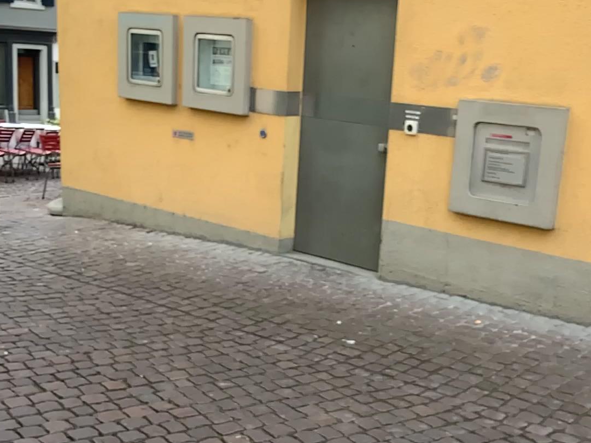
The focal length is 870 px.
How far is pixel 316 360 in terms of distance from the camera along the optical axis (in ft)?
13.4

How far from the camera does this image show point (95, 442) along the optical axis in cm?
307

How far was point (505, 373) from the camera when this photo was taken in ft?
13.2

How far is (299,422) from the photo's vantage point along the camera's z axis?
11.0 ft

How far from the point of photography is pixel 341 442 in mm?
3179

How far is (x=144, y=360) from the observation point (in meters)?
3.96

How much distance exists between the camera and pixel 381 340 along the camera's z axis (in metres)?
4.47
